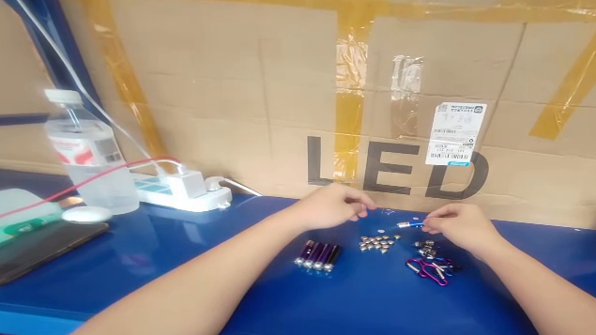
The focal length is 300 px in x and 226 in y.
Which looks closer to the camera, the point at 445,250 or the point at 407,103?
the point at 445,250

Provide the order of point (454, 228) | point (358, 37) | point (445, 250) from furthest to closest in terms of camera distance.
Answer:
point (358, 37)
point (445, 250)
point (454, 228)

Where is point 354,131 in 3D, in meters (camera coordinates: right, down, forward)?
(0.099, -0.081, 0.539)

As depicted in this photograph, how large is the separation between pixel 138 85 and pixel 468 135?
55.8 cm

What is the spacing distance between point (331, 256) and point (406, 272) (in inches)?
3.97

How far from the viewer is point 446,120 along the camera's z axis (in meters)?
0.48

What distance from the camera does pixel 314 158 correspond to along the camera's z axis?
58.9cm

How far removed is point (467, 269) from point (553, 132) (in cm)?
33.0

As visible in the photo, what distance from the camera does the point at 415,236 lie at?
0.42 meters

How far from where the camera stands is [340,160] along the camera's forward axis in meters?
0.57

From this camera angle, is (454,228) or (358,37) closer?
(454,228)

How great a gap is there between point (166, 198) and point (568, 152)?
0.68m

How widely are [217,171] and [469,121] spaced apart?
0.48m

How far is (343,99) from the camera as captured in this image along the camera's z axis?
52.7 cm

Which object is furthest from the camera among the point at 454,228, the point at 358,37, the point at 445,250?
the point at 358,37

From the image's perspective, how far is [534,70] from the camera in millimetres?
412

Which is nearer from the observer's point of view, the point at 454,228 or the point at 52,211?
the point at 454,228

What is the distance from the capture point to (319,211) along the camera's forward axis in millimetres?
351

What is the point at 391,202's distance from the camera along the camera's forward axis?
559 mm

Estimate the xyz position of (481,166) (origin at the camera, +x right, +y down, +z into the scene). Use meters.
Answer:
(0.316, -0.010, 0.481)

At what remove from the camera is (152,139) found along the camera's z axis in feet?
2.19

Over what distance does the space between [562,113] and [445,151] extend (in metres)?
0.18

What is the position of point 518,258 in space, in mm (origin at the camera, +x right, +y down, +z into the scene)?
(231, 120, 254)
